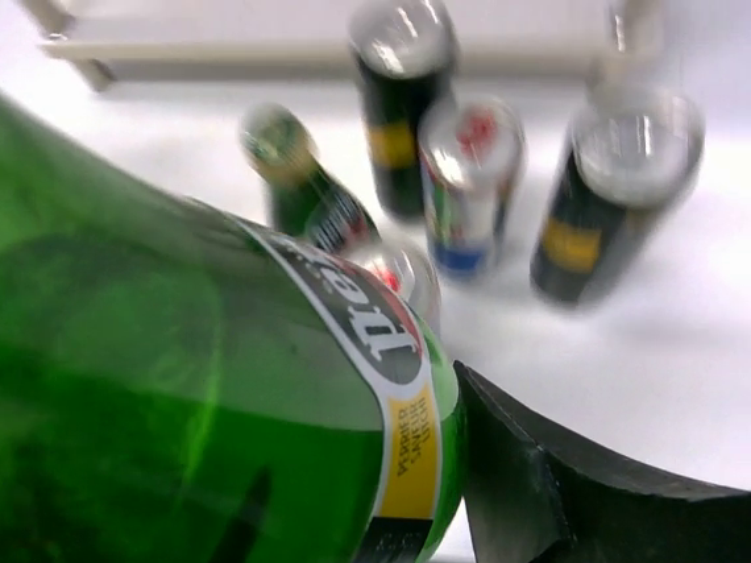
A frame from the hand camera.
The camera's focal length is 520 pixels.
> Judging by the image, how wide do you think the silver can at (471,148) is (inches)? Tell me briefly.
Approximately 1.8in.
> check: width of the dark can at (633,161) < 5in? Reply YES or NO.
YES
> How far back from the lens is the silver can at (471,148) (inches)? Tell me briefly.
Close to 10.2in.
